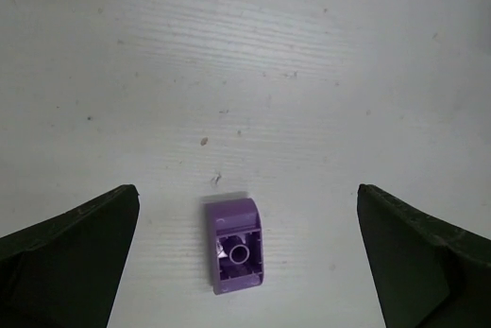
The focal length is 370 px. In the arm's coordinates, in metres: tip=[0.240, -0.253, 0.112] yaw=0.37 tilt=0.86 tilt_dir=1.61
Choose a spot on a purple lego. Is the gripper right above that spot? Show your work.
Purple lego: pixel (232, 220)
Where the gripper would land: (196, 165)
Offset right in the picture ≈ 0.019 m
Offset up in the picture ≈ -0.034 m
Picture right, in the arm's axes = (cos(yaw), sin(yaw)) = (cos(0.37), sin(0.37)) = (0.932, 0.362)
Picture up, in the arm's axes = (-sin(yaw), cos(yaw)) = (-0.362, 0.932)
Move = offset right * picture right + offset up * picture up = 0.019 * (0.932, 0.362) + (-0.034) * (-0.362, 0.932) = (0.030, -0.025) m
Target = tip + move = (0.240, -0.253) + (0.030, -0.025) = (0.270, -0.278) m
Length of the move = sqrt(0.030^2 + (-0.025)^2) = 0.039 m
Lined up (within 0.02 m)? 0.039 >= 0.02, so no
